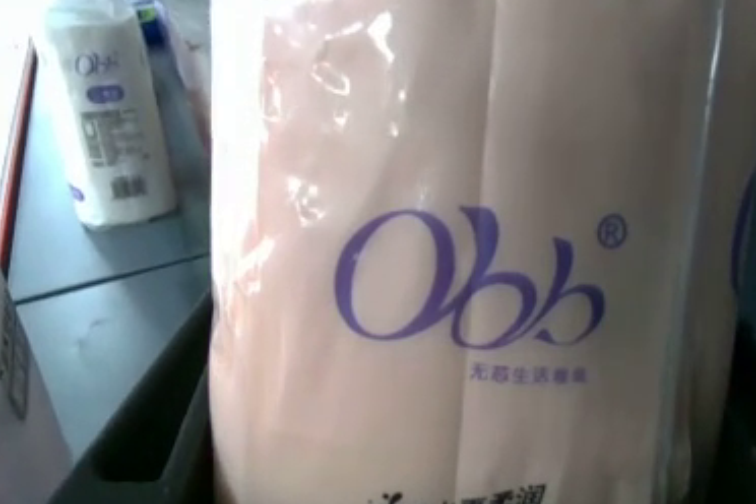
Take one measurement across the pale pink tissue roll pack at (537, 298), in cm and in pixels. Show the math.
Actual size ≈ 6.5 cm
Opposite edges: (216, 297), (735, 300)
Size in pixels = sqrt((735 - 216)^2 + (300 - 297)^2) = 519 px
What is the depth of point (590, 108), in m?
0.068
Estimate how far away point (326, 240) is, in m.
0.072
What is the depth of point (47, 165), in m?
0.659
